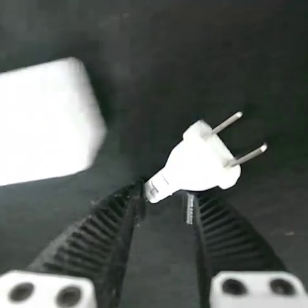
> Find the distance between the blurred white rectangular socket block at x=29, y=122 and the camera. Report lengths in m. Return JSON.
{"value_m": 0.095}
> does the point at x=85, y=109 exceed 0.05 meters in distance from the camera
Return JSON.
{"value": true}
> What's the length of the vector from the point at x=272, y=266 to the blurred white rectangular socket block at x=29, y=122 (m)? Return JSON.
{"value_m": 0.085}
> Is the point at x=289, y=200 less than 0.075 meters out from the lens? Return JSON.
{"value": false}
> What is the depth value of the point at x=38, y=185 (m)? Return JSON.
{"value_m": 0.117}
